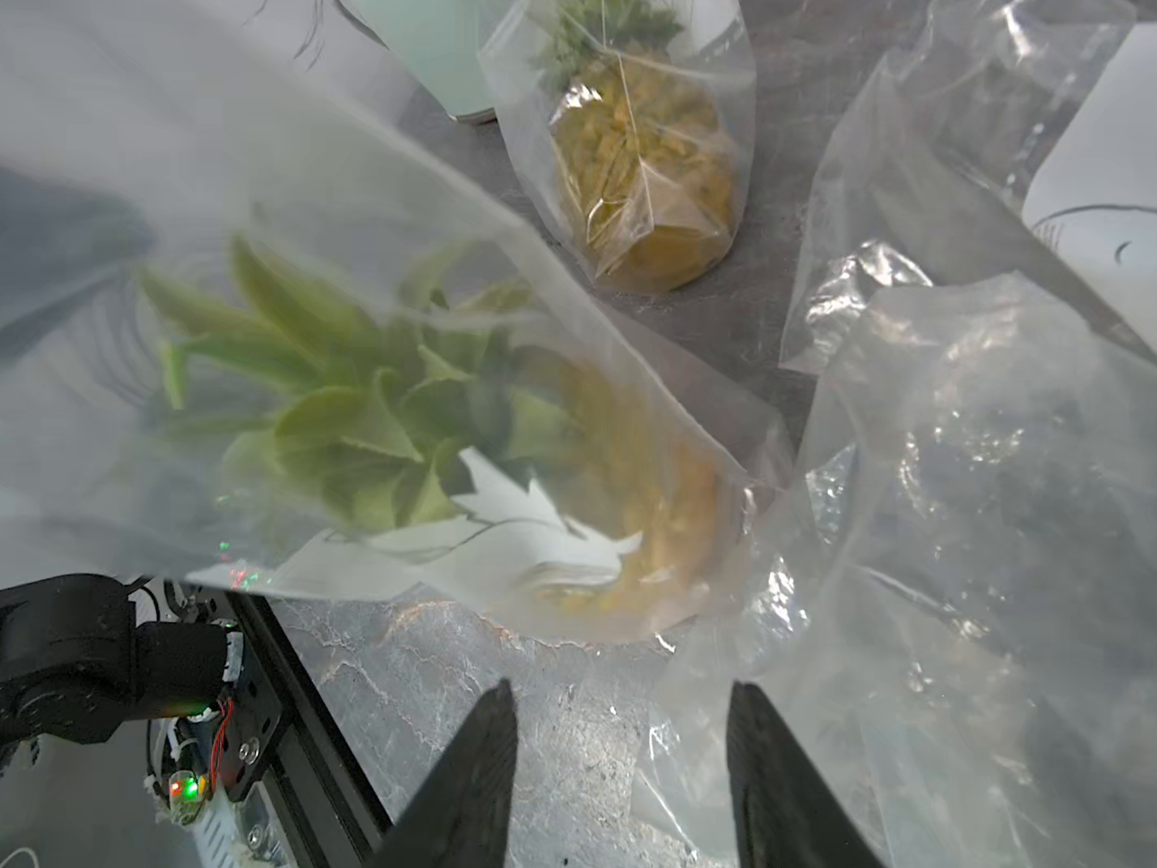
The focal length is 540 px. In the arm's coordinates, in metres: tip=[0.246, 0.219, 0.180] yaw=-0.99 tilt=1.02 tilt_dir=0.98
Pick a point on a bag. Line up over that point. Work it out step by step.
Bag: pixel (617, 63)
Spot straight below the gripper: (840, 691)
Error right in the image ≈ -0.039 m
Error up in the image ≈ 0.255 m
Image right, in the arm's axes = (cos(yaw), sin(yaw)) = (cos(-0.99), sin(-0.99)) = (0.549, -0.836)
Image up, in the arm's axes = (-sin(yaw), cos(yaw)) = (0.836, 0.549)
Move = error right · image right + error up · image up = -0.039 · (0.549, -0.836) + 0.255 · (0.836, 0.549) = (0.192, 0.173) m
Target = tip + move = (0.246, 0.219) + (0.192, 0.173) = (0.438, 0.392) m
Distance to move = √(0.192² + 0.173²) = 0.258 m
Lined up before moving (within 0.02 m)? 0.258 ≥ 0.02, so no
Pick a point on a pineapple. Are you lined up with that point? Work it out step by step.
Pineapple: pixel (645, 147)
Spot straight below the gripper: (840, 691)
Error right in the image ≈ -0.034 m
Error up in the image ≈ 0.215 m
Image right, in the arm's axes = (cos(yaw), sin(yaw)) = (cos(-0.99), sin(-0.99)) = (0.549, -0.836)
Image up, in the arm's axes = (-sin(yaw), cos(yaw)) = (0.836, 0.549)
Move = error right · image right + error up · image up = -0.034 · (0.549, -0.836) + 0.215 · (0.836, 0.549) = (0.161, 0.146) m
Target = tip + move = (0.246, 0.219) + (0.161, 0.146) = (0.407, 0.365) m
Distance to move = √(0.161² + 0.146²) = 0.217 m
Lined up (within 0.02 m)? 0.217 ≥ 0.02, so no
